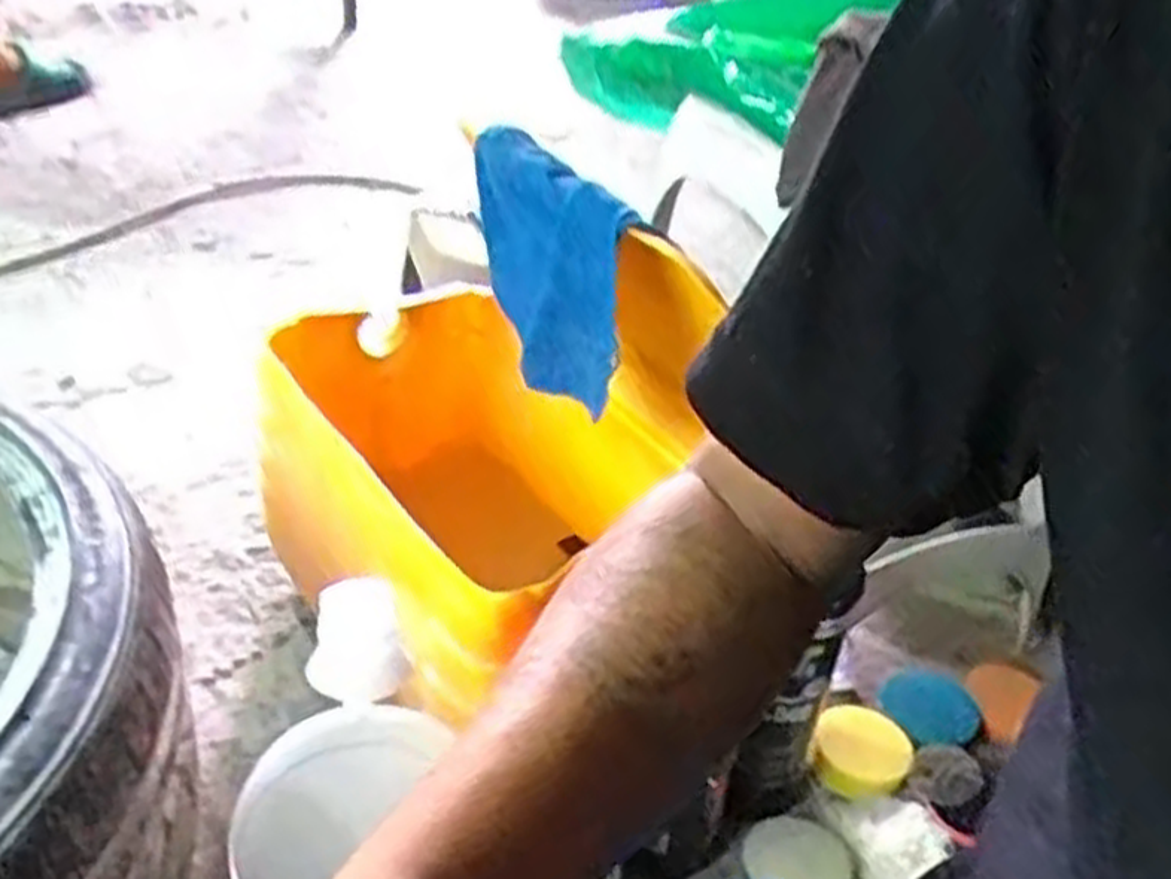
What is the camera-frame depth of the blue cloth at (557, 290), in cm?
79.2
